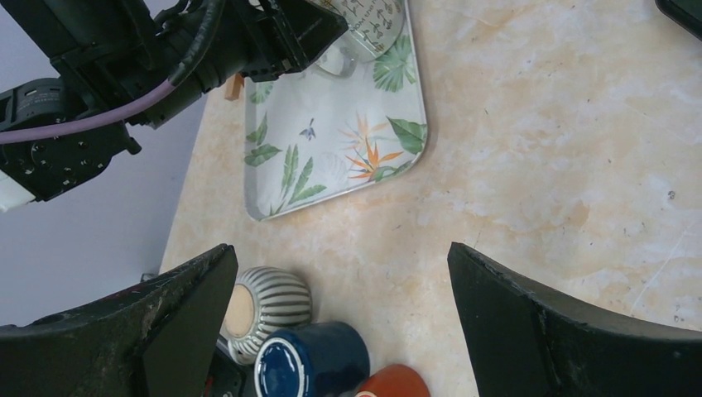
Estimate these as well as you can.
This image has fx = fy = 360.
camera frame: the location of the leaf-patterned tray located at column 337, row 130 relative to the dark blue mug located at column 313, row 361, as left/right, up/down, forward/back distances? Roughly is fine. right 2cm, up 23cm, forward 14cm
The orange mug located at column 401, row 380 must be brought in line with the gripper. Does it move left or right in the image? left
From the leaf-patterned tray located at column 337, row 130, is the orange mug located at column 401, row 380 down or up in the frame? down
